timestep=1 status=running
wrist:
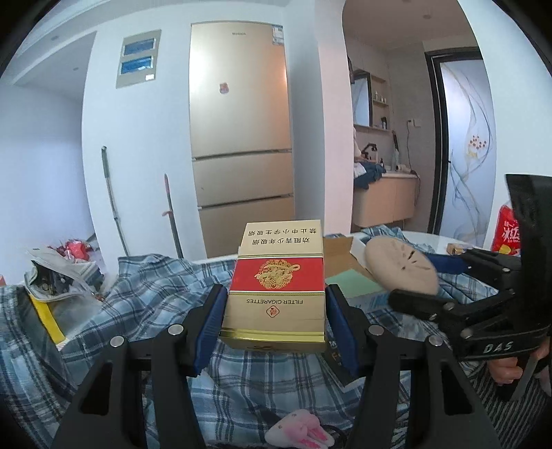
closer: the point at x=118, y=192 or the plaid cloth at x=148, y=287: plaid cloth at x=148, y=287
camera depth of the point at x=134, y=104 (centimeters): 107.2
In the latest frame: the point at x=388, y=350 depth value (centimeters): 6.1
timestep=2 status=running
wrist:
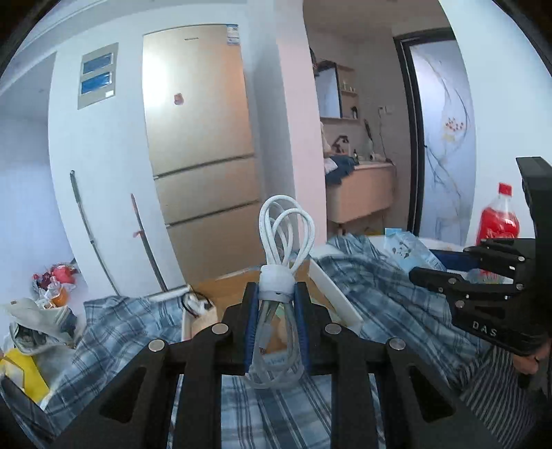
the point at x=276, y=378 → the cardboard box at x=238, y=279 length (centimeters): 29.0
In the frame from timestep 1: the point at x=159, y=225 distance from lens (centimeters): 144.8
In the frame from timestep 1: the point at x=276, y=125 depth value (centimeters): 101.7
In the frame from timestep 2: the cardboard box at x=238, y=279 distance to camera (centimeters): 38.6
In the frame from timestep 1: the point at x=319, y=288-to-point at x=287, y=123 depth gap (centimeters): 92.3
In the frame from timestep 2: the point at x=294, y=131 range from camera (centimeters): 117.6
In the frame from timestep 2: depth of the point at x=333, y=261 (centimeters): 42.3
